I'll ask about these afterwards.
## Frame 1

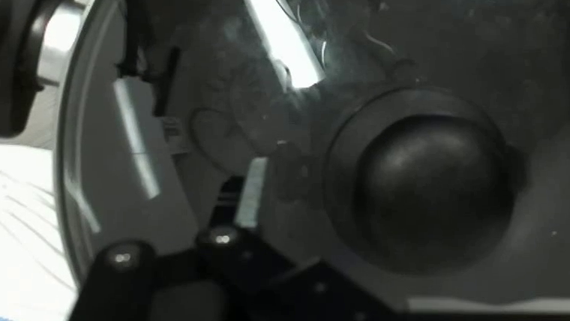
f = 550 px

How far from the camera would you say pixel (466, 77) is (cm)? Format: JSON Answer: {"estimate_cm": 18.7}
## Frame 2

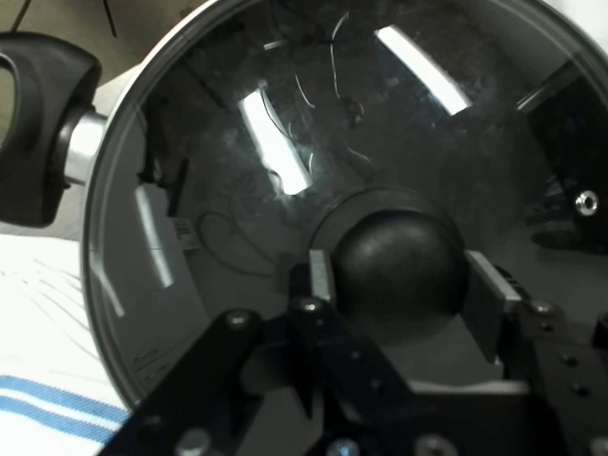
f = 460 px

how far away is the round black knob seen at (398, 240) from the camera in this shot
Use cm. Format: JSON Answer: {"estimate_cm": 14.6}
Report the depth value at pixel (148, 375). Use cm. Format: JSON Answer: {"estimate_cm": 19.9}
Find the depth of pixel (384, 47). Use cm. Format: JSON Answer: {"estimate_cm": 18.2}
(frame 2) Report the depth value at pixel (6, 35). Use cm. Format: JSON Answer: {"estimate_cm": 19.1}
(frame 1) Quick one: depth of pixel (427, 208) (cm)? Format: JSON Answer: {"estimate_cm": 14.5}
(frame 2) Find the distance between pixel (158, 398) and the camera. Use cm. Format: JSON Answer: {"estimate_cm": 9.1}
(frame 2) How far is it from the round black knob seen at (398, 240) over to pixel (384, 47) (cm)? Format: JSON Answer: {"estimate_cm": 8.3}
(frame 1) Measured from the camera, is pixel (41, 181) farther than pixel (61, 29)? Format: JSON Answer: {"estimate": true}
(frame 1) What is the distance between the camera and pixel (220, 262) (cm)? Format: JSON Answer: {"estimate_cm": 11.1}
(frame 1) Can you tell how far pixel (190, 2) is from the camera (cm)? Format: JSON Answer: {"estimate_cm": 18.9}
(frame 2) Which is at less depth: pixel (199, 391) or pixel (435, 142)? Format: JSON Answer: {"estimate": "pixel (199, 391)"}
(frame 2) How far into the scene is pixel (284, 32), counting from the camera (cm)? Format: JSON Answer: {"estimate_cm": 18.2}
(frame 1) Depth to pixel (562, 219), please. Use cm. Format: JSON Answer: {"estimate_cm": 19.5}
